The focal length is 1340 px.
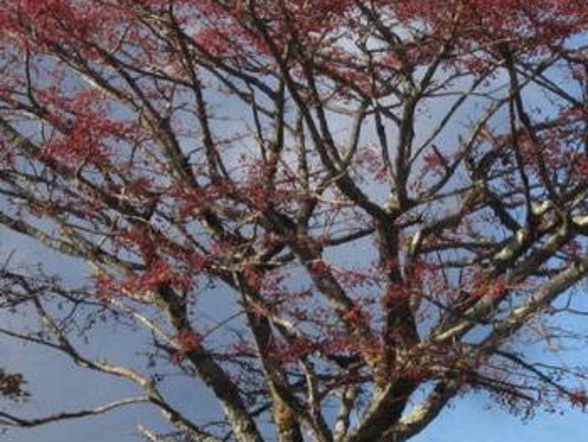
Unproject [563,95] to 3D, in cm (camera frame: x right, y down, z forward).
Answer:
(238, -111, 1170)

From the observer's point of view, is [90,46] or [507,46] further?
[90,46]

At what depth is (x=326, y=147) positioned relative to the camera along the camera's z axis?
11693 millimetres

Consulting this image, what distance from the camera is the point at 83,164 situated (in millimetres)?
13017

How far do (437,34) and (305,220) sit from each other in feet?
7.00

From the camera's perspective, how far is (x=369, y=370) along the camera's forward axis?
39.5 feet

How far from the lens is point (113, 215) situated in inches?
506

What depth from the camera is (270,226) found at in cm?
1226

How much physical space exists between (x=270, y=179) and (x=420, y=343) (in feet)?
6.71

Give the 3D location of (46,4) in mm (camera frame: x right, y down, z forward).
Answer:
(-2299, -2021, 12813)

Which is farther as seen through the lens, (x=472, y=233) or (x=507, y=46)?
(x=472, y=233)

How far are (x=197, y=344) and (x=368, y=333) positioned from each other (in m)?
1.64

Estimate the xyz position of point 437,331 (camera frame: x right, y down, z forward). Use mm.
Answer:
(1264, 976, 11794)

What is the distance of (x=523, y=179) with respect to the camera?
11649 millimetres

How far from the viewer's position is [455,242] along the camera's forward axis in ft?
43.3

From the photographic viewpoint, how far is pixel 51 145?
13166 mm

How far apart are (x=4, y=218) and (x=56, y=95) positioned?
1.35 m

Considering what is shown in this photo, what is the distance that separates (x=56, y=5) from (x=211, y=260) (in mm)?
2904

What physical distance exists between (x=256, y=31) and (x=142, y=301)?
2.94 meters

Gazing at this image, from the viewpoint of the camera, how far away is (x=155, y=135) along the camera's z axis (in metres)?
13.1
